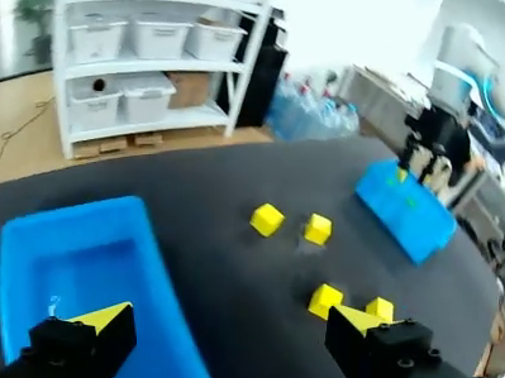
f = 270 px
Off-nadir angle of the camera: 50°
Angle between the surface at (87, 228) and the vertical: 2°
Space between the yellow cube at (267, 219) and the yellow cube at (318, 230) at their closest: 0.05 m
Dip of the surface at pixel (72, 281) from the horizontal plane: 1°
